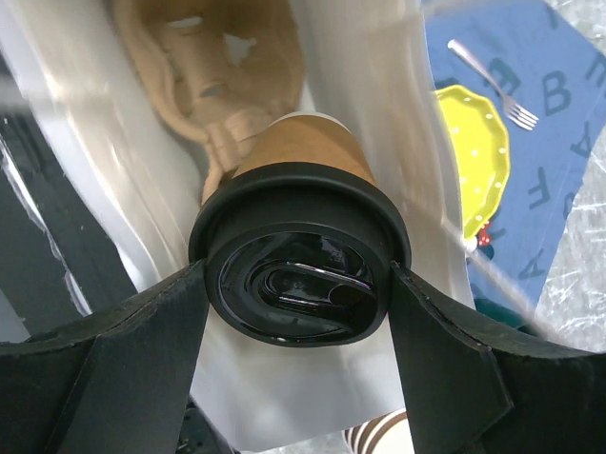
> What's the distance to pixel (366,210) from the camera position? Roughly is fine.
0.13 m.
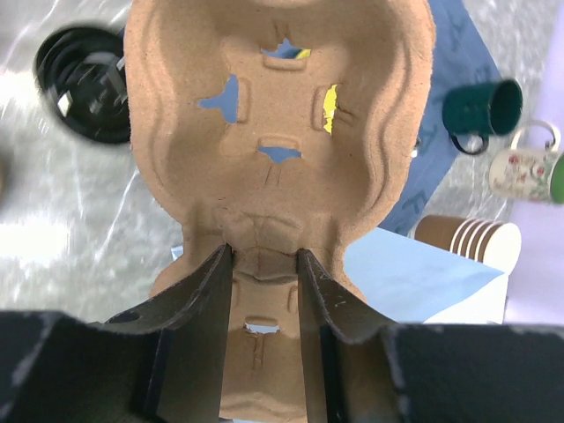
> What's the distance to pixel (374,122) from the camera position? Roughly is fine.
0.12 m.
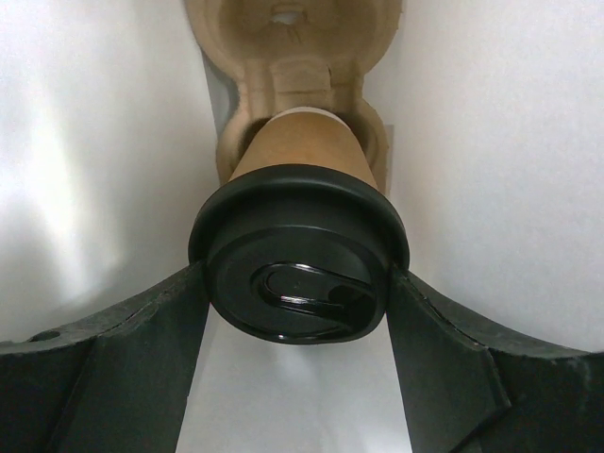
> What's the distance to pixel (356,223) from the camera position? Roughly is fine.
0.13 m.
